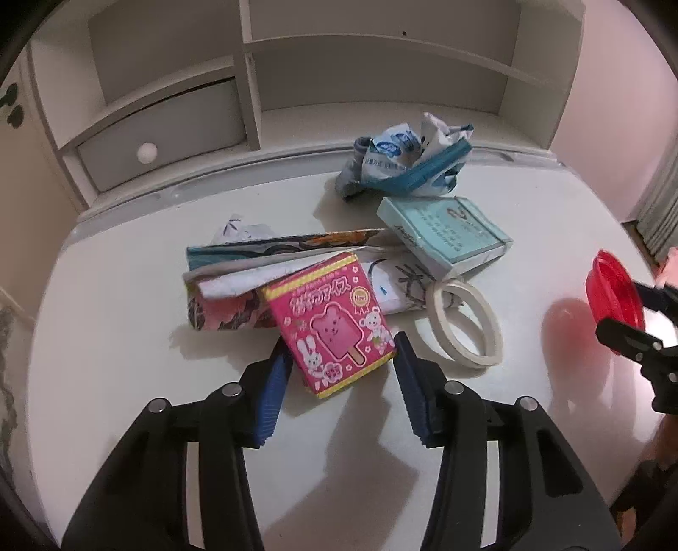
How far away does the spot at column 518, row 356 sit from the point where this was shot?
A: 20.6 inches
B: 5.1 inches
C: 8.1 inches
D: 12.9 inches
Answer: B: 5.1 inches
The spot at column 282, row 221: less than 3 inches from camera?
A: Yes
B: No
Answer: B: No
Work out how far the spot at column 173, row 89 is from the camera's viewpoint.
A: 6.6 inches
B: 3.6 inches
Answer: A: 6.6 inches
